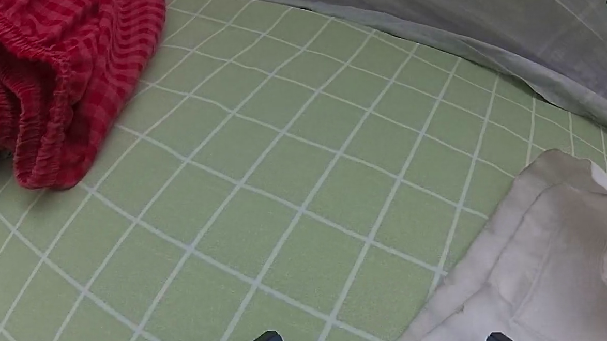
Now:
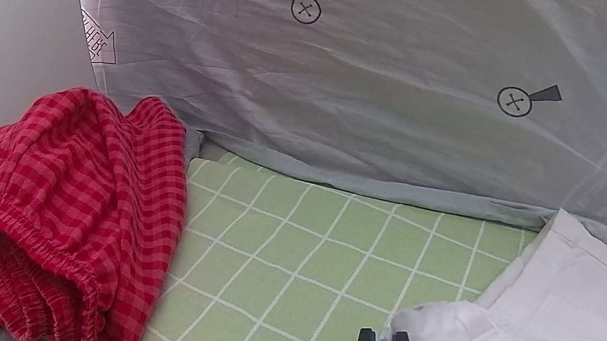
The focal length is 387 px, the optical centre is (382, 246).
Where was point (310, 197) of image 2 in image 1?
[290, 16]
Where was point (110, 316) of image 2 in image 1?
[79, 110]
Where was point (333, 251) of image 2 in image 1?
[310, 58]
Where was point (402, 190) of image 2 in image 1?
[382, 18]
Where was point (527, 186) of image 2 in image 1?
[506, 26]
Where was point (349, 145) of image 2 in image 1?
out of view
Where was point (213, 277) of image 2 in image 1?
[187, 78]
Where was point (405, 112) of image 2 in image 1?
out of view
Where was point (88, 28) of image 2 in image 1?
out of view
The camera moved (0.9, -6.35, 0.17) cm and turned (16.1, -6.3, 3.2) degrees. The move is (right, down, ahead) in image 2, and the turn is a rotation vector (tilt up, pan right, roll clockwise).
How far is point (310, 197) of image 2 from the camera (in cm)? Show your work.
Same point in image 1: (290, 16)
Lens distortion: too large to triangulate
Depth: about 33.0 cm
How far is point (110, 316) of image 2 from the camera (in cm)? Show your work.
Same point in image 1: (79, 110)
Lens distortion: too large to triangulate
Depth: about 19.5 cm
